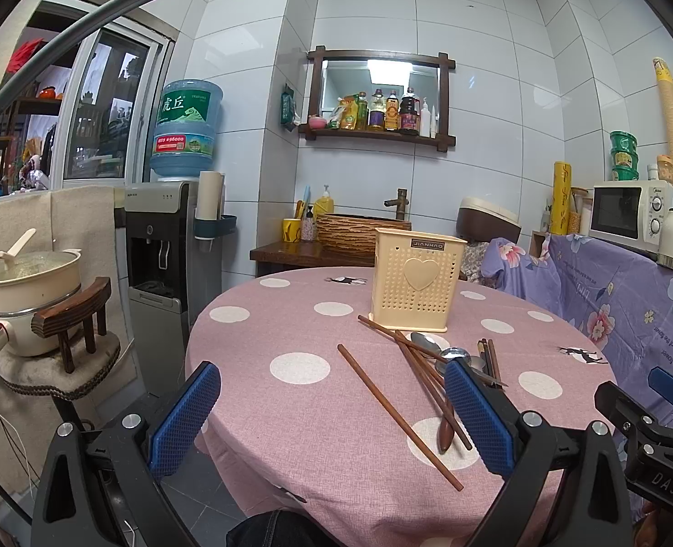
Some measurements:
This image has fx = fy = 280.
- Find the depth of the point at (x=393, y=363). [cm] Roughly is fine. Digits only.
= 34
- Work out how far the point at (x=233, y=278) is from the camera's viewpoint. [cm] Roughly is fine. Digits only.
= 113
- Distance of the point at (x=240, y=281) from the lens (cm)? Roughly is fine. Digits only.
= 113
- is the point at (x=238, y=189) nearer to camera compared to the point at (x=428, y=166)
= yes
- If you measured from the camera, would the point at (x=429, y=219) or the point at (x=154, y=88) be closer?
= point at (x=154, y=88)
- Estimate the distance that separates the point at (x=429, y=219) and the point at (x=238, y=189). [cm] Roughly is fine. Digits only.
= 90
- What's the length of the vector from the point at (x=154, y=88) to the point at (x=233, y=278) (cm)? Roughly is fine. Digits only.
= 96
